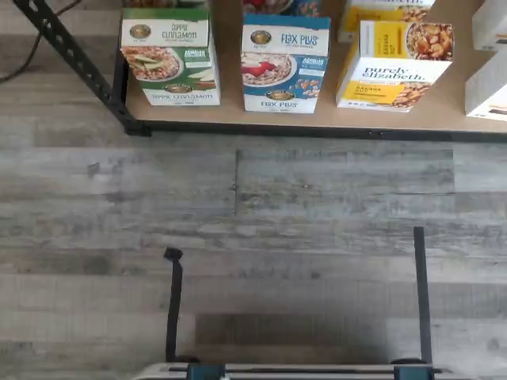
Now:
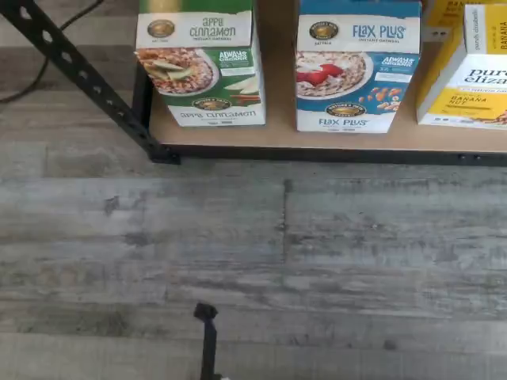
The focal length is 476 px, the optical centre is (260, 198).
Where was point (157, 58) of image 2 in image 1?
[137, 53]
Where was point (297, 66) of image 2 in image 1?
[242, 62]
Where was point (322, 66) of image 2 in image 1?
[260, 63]
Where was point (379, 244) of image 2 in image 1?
[308, 200]
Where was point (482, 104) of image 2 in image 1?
[379, 93]
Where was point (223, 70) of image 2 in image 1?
[187, 63]
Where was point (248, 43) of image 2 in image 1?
[206, 45]
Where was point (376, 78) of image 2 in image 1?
[300, 73]
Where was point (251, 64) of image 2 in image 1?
[208, 59]
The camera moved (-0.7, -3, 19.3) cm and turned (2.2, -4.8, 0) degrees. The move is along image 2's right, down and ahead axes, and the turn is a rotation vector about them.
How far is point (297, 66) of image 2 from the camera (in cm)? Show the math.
Match in image 1: (242, 62)
Lens distortion: small
Corrected for the turn = (242, 62) rotated by (-2.2, 4.8, 0) degrees = (282, 82)
Parallax in y = 82 - 66 = 16 px
Pixels from centre = 82 - 198 = -116 px
Depth = (focal length · move down - pixels from centre · move ahead) / parallax = (476 · (-3) - (-116) · 19.3) / 16 = (-1428 - (-2238.8)) / 16 = 810.8 / 16 = 50.7 cm
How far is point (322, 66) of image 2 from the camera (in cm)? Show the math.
Match in image 1: (260, 63)
Lens distortion: small
Corrected for the turn = (260, 63) rotated by (-2.2, 4.8, 0) degrees = (300, 82)
Parallax in x = 300 - 322 = -22 px
Pixels from centre = 300 - 260 = 40 px
Depth = (focal length · move right - pixels from centre · move ahead) / parallax = (476 · (-0.7) - 40 · 19.3) / (-22) = (-333.2 - 772) / (-22) = -1105.2 / (-22) = 50.2 cm
